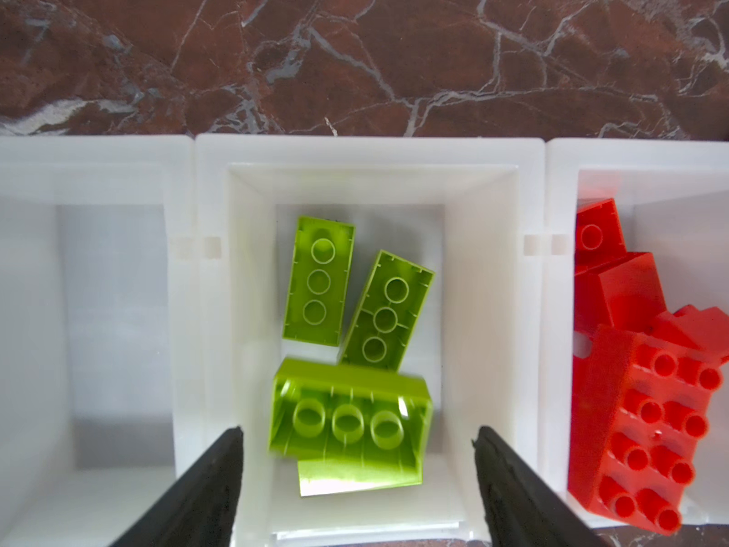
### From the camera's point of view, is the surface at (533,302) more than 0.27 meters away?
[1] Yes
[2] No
[2]

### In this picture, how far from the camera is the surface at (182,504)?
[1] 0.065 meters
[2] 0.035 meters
[1]

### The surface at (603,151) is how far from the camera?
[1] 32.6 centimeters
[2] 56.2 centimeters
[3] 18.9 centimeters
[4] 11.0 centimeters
[4]

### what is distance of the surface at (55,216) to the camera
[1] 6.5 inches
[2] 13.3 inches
[1]

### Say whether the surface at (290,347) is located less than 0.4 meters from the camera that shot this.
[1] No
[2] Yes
[2]

